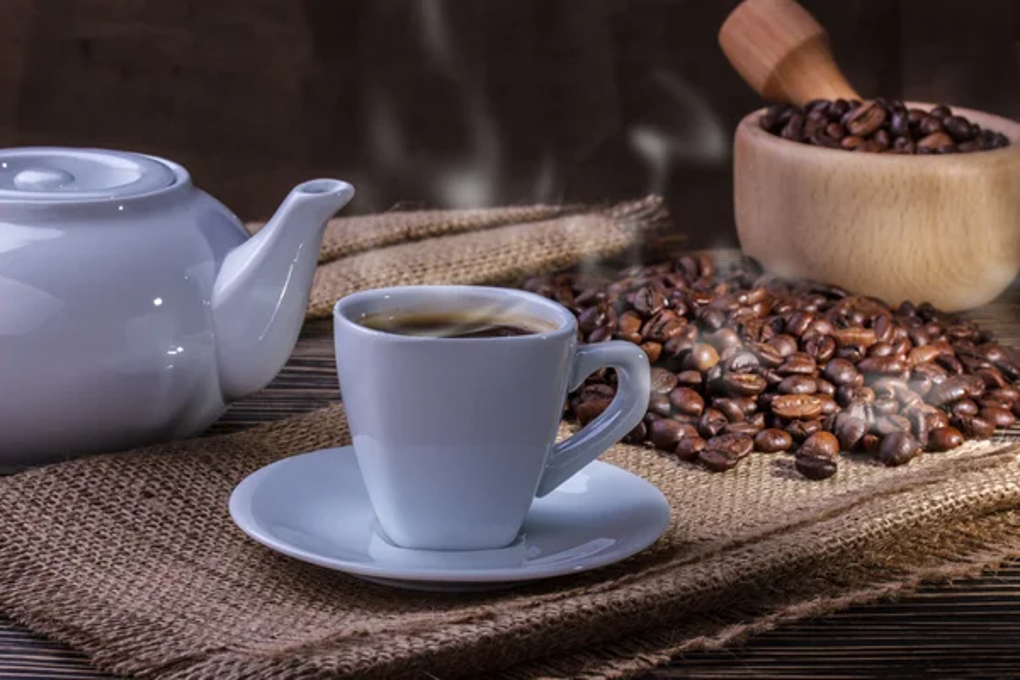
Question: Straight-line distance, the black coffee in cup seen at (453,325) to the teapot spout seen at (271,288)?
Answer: 9.6cm

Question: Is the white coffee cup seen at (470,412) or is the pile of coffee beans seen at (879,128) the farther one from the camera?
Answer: The pile of coffee beans

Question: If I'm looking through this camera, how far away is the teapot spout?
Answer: 76.1cm

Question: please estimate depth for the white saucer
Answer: 67.1cm

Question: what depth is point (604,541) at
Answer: 66.8cm

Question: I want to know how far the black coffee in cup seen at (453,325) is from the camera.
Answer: 68.4cm

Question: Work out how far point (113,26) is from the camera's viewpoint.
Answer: 133.9cm

